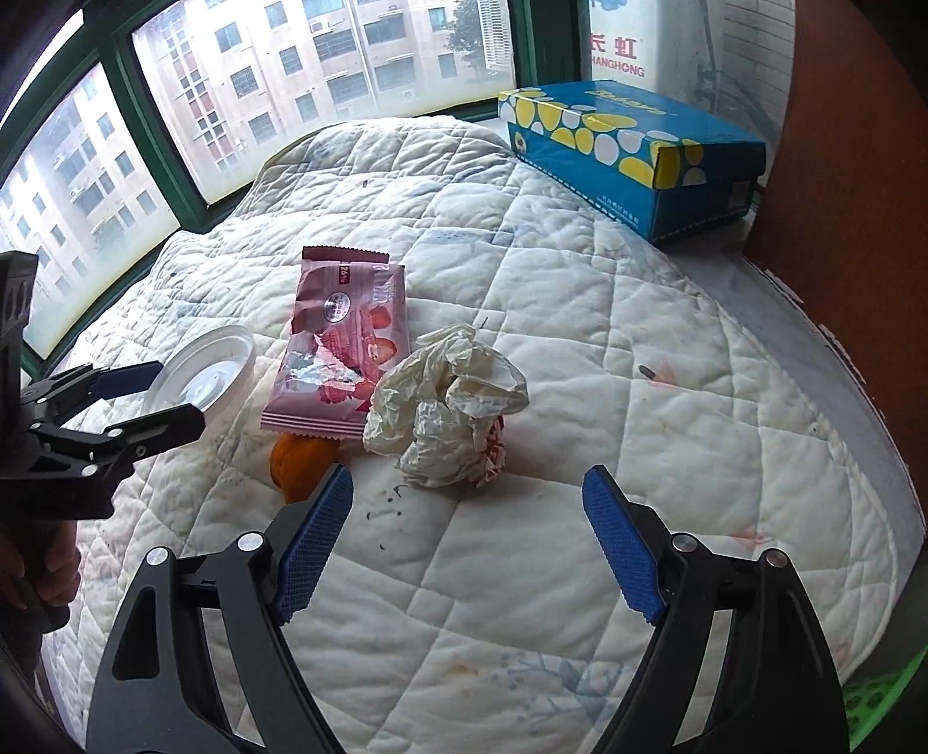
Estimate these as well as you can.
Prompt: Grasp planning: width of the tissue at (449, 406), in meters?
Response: Roughly 0.057 m.

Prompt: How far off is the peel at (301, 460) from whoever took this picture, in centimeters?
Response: Roughly 15.0 cm.

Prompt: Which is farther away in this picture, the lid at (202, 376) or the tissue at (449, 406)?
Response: The lid.

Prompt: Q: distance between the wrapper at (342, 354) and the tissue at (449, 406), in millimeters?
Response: Roughly 74 mm.

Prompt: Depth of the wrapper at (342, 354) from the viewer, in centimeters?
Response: Roughly 17.1 cm.

